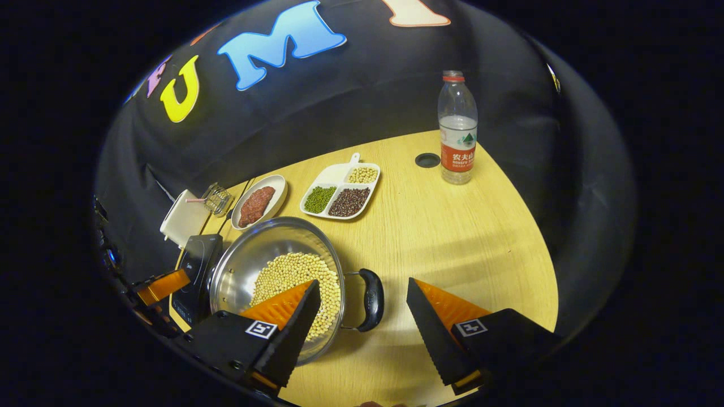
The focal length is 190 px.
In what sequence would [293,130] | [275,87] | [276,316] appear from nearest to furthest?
[276,316] → [275,87] → [293,130]

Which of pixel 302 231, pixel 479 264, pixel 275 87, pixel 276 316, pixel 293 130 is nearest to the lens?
pixel 276 316

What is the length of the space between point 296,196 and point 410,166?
28.8cm

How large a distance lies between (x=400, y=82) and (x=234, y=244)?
1.855 feet

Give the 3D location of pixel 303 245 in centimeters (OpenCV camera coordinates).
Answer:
(-10.0, 7.2, 28.8)

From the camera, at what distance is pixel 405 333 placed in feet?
0.544

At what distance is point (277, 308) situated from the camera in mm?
88

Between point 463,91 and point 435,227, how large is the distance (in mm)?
230

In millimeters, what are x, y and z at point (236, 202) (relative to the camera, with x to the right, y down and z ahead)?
(-459, -22, 544)

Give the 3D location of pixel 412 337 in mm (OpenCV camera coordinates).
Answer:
(59, 176, 160)

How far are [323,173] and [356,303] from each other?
33.7cm

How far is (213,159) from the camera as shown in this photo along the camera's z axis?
1.812 ft

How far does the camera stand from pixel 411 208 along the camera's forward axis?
0.297m

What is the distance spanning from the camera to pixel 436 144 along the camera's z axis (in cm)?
40.1

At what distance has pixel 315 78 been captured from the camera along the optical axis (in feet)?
1.155

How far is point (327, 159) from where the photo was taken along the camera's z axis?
1.720 ft

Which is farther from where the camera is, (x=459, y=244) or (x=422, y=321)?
(x=459, y=244)

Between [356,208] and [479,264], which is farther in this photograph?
[356,208]

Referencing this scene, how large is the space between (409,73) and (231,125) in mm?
591

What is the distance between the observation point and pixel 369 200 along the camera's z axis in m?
0.342

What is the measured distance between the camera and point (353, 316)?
0.202 metres

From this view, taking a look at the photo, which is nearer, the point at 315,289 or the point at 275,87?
the point at 315,289

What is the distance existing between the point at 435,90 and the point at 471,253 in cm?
45.3
